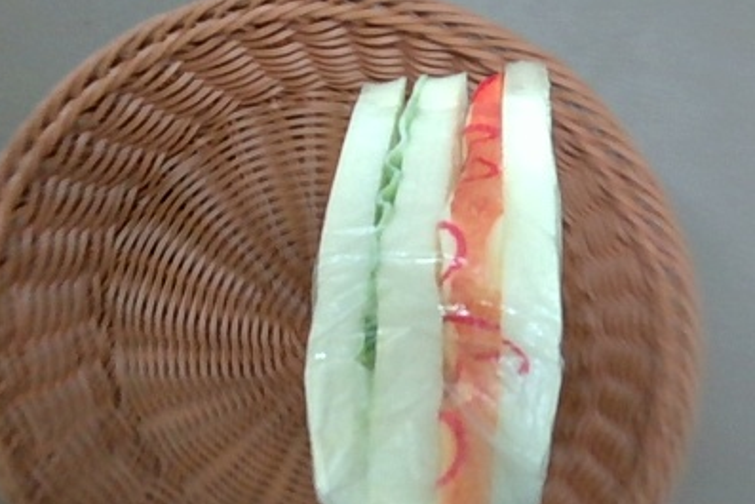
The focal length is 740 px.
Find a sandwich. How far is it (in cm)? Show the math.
Position in the image: (438, 358)
Endpoints: (305, 382), (561, 378)
Size in pixels = √((561 - 305)² + (382 - 378)²) = 256 px
Real size ≈ 4.4 cm
Distance from the camera = focal length · real size / size in pixels = 740 · 4.4 / 256 = 12.7 cm
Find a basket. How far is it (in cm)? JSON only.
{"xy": [122, 320], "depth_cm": 33.0}
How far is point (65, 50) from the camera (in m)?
0.32
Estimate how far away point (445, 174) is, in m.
0.14
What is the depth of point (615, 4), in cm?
32.6
